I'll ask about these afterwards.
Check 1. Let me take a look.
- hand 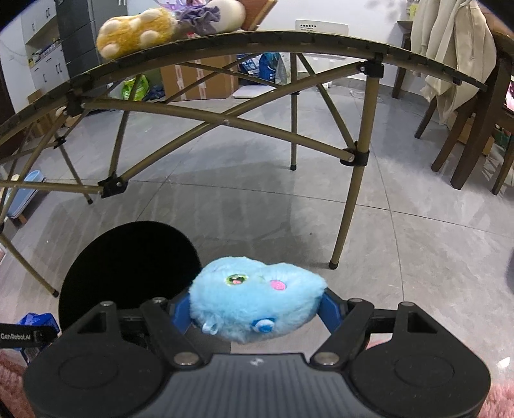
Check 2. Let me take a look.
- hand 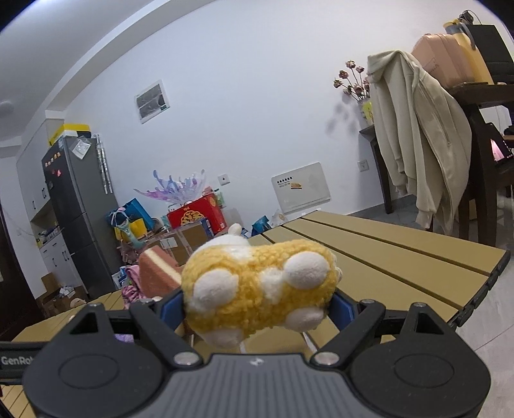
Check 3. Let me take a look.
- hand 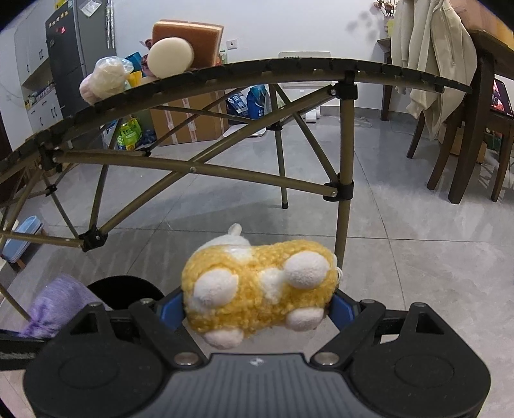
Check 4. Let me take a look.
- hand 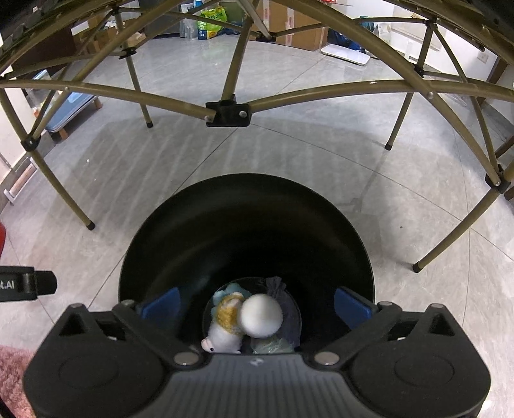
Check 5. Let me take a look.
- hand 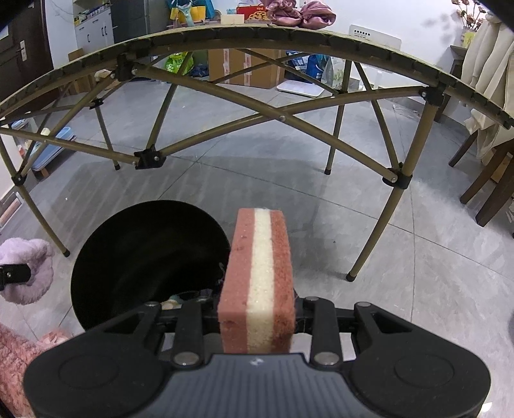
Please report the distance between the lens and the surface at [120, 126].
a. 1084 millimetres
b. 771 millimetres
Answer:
a.
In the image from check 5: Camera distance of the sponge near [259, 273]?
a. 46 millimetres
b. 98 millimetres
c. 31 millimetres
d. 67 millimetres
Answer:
b.
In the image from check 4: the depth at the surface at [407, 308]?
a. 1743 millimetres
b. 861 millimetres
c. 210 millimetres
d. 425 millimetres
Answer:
d.
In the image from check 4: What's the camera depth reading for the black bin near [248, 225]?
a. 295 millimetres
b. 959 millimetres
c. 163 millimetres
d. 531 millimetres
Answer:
a.
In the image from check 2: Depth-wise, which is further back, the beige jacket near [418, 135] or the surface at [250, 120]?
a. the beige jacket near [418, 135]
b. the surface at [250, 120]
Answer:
b.
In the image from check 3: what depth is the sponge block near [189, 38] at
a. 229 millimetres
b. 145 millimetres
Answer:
a.
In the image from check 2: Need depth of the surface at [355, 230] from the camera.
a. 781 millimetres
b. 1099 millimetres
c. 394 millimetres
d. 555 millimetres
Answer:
c.
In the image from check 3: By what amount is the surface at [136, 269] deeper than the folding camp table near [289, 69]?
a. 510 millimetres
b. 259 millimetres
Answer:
a.
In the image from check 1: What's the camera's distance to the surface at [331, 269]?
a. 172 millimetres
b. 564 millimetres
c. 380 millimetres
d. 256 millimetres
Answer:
b.
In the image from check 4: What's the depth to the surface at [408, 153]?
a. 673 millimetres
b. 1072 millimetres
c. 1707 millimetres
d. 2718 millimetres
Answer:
a.
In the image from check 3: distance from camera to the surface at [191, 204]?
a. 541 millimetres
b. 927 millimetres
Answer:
b.
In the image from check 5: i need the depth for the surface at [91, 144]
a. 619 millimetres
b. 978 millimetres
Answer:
b.
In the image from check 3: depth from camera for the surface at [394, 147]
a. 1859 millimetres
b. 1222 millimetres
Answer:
b.
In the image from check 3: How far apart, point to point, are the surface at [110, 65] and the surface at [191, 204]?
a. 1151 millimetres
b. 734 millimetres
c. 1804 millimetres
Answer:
b.
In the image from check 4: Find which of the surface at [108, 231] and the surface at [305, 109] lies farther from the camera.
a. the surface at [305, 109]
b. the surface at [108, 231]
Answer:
a.
